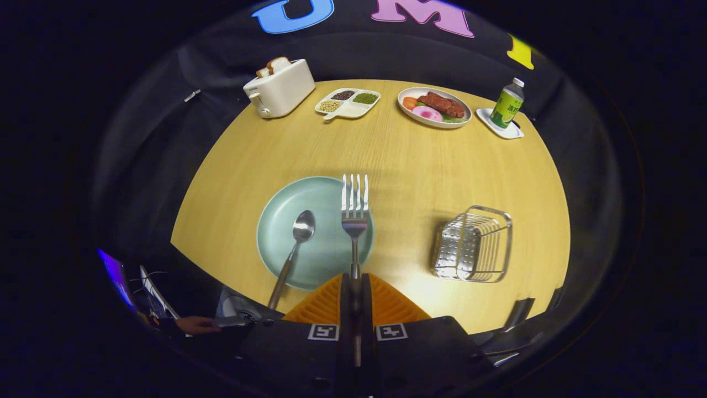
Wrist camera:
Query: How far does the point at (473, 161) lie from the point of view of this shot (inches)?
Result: 12.3 inches
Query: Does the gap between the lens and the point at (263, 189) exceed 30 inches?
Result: no
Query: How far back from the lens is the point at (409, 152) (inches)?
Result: 13.2 inches
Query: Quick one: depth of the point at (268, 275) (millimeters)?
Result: 275 millimeters
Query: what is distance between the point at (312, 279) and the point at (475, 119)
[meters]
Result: 0.574 meters
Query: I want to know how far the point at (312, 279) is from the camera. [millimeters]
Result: 255 millimeters
